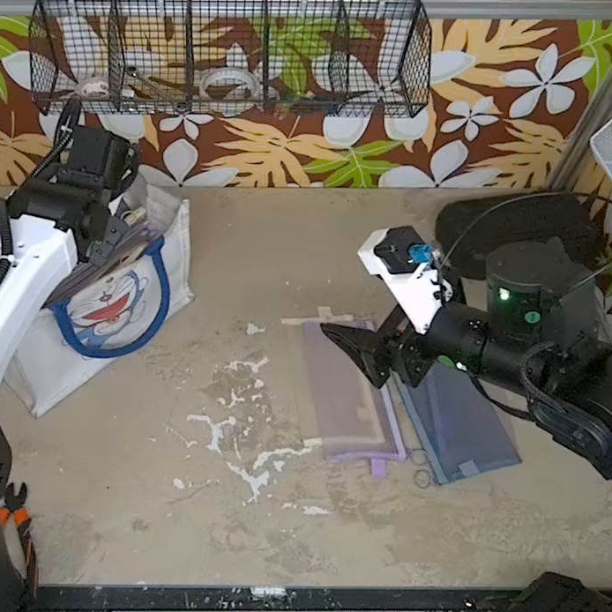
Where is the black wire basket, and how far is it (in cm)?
(118, 41), 98.5 cm
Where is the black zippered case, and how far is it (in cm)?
(568, 224), 110.4 cm
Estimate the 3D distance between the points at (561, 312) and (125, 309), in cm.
63.1
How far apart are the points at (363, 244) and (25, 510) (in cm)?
59.6
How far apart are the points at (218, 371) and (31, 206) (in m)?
0.483
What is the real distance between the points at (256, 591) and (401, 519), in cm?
21.4
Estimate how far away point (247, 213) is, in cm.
122.7
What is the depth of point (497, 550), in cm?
83.5
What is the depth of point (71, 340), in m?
0.847
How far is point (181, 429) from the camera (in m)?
0.936
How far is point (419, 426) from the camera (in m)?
0.932
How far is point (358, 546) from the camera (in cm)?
84.1
